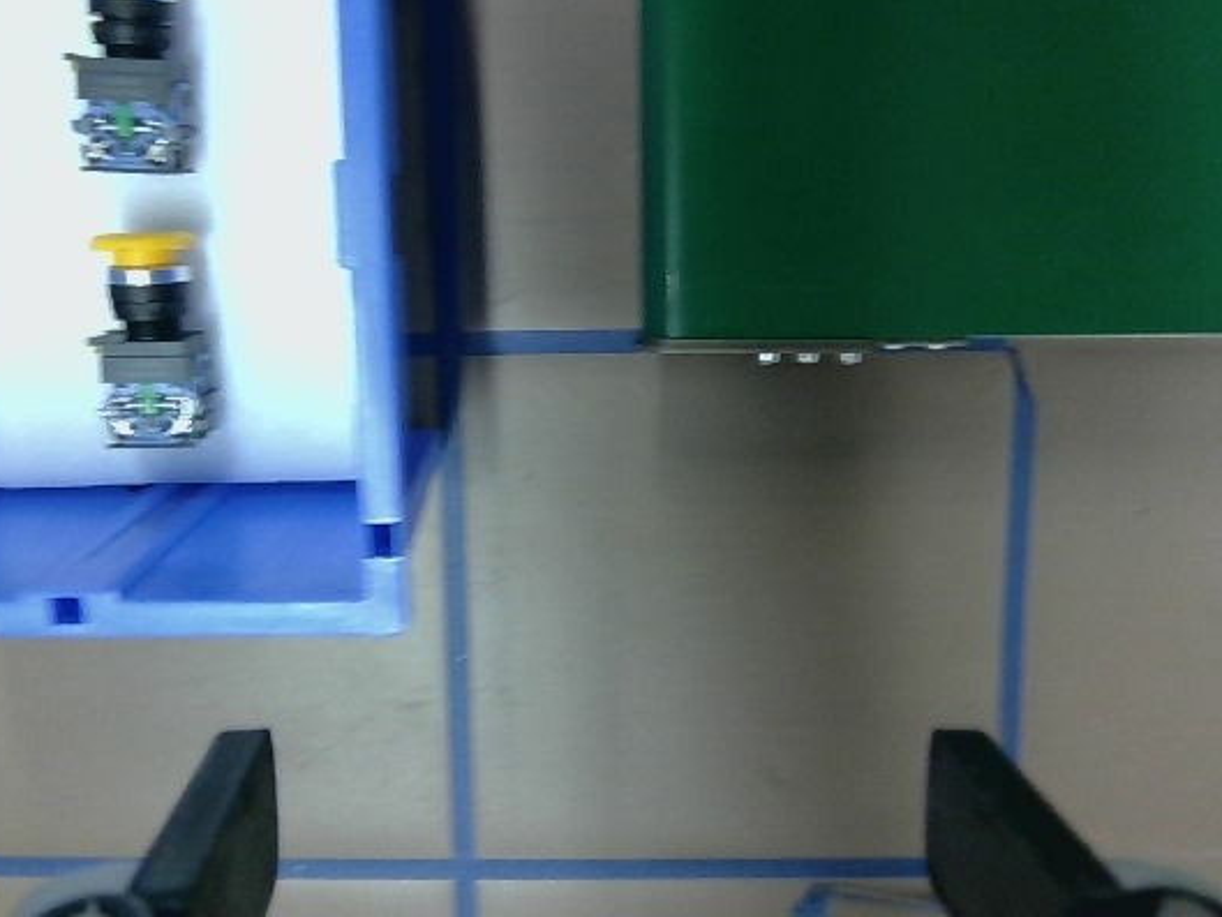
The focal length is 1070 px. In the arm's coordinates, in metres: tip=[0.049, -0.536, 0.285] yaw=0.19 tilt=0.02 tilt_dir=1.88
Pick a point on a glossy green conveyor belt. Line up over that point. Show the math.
Glossy green conveyor belt: pixel (950, 109)
Spot straight below the gripper: (564, 435)
Offset right in the picture ≈ 0.132 m
Offset up in the picture ≈ 0.122 m
Picture right, in the arm's axes = (cos(yaw), sin(yaw)) = (cos(0.19), sin(0.19)) = (0.982, 0.189)
Picture up, in the arm's axes = (-sin(yaw), cos(yaw)) = (-0.189, 0.982)
Move = offset right · picture right + offset up · picture up = 0.132 · (0.982, 0.189) + 0.122 · (-0.189, 0.982) = (0.107, 0.145) m
Target = tip + move = (0.049, -0.536) + (0.107, 0.145) = (0.156, -0.391) m
Length of the move = √(0.107² + 0.145²) = 0.180 m
Lined up before the move (within 0.02 m)? 0.180 ≥ 0.02, so no
